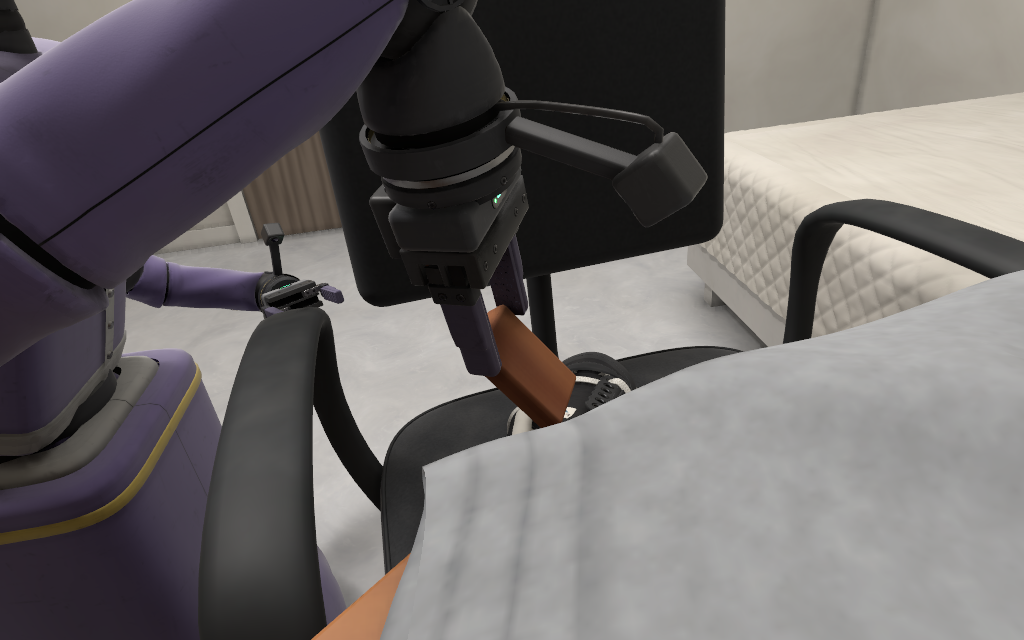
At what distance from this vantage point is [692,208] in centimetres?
66.8

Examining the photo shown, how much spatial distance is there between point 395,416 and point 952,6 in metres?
2.358

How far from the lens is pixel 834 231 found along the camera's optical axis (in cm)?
61.1

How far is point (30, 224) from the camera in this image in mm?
158

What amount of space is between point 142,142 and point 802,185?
116.3 centimetres

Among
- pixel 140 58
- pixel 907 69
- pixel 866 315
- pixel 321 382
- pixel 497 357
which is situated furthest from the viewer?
pixel 907 69

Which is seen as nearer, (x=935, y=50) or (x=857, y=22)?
(x=935, y=50)

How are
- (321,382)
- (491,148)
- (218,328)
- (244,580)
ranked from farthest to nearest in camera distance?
(218,328) > (321,382) > (244,580) > (491,148)

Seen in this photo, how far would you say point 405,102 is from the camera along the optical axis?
0.726 ft

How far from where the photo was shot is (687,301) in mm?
1727

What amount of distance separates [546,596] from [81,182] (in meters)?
0.161

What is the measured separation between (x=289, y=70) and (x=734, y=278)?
1.376m

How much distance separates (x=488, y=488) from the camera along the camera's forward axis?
15.6 cm

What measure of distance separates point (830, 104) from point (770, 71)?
1.126 ft

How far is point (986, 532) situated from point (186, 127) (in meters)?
0.227

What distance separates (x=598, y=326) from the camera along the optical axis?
1655 mm

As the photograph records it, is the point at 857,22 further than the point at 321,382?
Yes

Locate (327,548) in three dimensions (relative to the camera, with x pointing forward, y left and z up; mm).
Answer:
(1075, 333, -413)

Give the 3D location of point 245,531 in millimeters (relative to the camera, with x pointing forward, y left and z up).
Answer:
(273, 122, -97)

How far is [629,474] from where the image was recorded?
0.158 m

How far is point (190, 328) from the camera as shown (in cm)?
189.1

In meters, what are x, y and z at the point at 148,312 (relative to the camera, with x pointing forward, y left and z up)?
(2.027, 1.239, 0.026)

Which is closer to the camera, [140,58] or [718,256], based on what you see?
[140,58]
